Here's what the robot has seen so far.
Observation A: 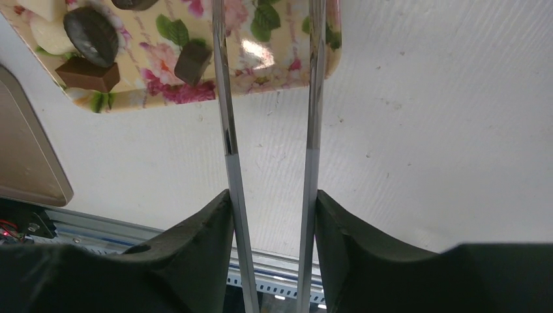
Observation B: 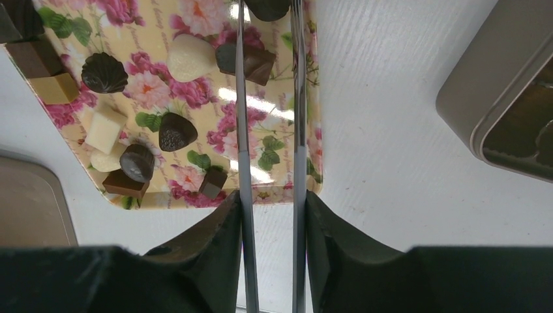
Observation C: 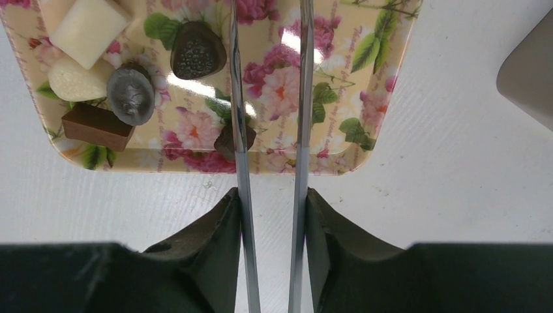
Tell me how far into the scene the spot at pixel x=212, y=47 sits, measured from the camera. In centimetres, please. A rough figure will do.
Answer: Roughly 15 centimetres
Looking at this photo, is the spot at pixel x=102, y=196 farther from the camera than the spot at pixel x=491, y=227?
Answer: No
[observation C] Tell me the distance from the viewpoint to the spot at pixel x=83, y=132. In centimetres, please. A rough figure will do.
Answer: Roughly 17 centimetres
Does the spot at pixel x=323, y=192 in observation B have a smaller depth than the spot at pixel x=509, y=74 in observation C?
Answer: No
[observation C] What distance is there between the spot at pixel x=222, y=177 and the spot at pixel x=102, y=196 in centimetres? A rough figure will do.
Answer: Roughly 10 centimetres
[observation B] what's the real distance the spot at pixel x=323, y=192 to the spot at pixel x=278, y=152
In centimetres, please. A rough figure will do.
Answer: Roughly 6 centimetres
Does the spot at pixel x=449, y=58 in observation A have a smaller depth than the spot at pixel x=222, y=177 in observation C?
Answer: Yes
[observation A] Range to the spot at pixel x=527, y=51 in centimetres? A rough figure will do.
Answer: Roughly 17 centimetres
